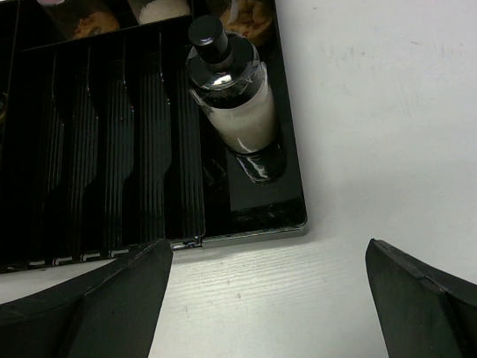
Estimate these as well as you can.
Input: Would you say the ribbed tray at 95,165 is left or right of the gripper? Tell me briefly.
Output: Left, no doubt.
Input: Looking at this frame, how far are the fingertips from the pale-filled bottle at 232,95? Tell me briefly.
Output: The pale-filled bottle at 232,95 is 15.3cm away.
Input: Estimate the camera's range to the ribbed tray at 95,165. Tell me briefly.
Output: About 37.2cm from the camera.
